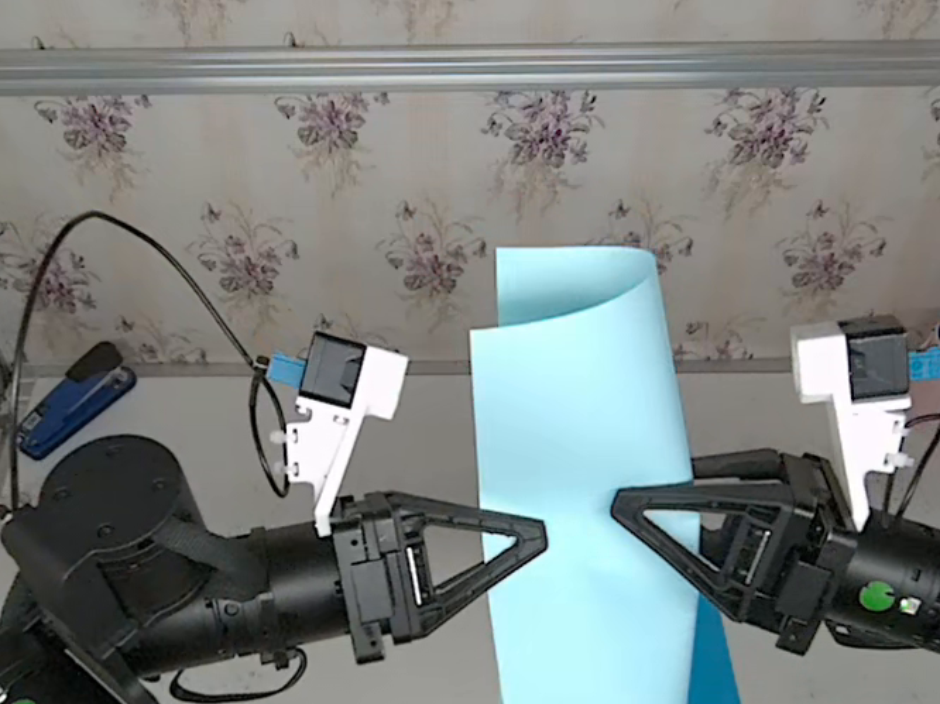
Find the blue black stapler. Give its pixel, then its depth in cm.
(99, 380), 116.9 cm
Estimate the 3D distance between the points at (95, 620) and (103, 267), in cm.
82.8
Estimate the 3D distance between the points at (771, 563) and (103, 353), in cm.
90.1
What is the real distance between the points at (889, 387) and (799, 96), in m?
0.688
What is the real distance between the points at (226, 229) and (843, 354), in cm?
83.0
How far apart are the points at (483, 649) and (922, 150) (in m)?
0.856
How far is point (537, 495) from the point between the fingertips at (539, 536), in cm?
2.0
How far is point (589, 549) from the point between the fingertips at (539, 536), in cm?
2.5
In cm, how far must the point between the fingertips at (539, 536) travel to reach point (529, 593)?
2.8
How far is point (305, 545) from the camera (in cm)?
47.1
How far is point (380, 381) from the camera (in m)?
0.473
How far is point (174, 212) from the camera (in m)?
1.113
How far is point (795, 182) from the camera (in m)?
1.100
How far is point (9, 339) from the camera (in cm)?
123.2
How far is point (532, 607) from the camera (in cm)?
50.3
